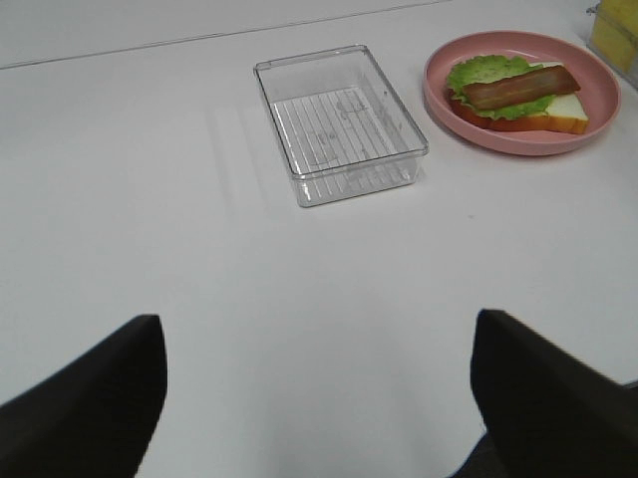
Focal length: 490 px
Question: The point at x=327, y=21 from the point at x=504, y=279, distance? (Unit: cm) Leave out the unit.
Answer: 45.7

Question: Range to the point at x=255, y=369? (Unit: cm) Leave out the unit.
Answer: 36.9

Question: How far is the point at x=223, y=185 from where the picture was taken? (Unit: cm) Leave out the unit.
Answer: 49.5

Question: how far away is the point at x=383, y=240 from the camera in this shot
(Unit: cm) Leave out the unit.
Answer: 44.7

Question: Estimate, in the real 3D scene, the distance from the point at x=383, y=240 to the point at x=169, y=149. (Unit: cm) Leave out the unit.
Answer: 25.2

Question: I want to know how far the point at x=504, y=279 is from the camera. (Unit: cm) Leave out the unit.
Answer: 41.8

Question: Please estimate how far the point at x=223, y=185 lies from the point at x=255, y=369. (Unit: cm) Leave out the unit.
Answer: 19.8

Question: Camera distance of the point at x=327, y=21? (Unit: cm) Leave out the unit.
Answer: 69.9

